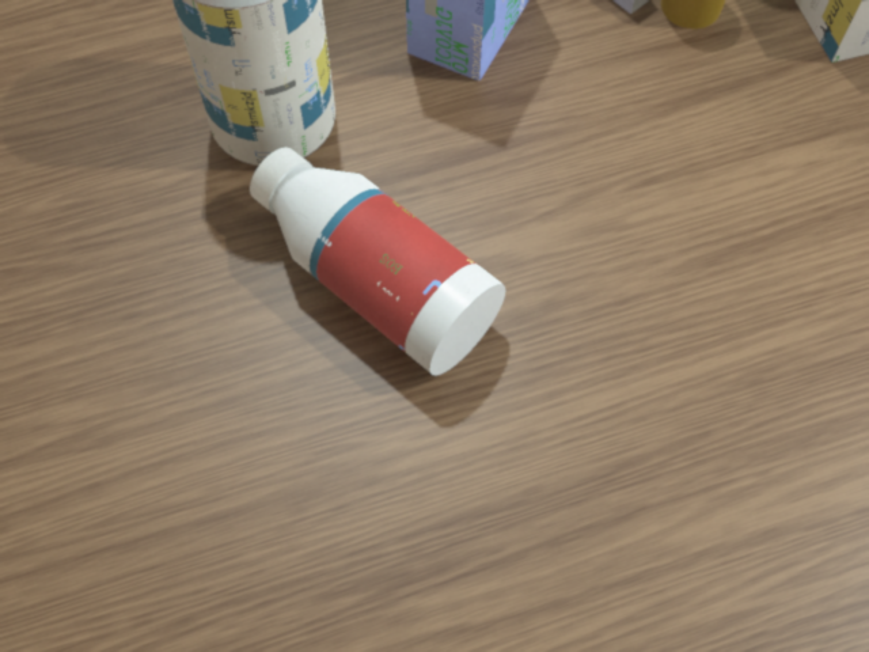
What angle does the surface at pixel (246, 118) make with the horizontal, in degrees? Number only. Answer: 90
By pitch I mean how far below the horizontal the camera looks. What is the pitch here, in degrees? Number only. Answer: 63
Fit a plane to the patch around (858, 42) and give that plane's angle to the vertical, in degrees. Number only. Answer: 0
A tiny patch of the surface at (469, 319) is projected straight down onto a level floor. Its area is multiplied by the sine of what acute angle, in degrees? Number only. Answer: 0
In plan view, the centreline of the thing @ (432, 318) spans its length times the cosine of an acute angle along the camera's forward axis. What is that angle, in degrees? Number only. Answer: 48
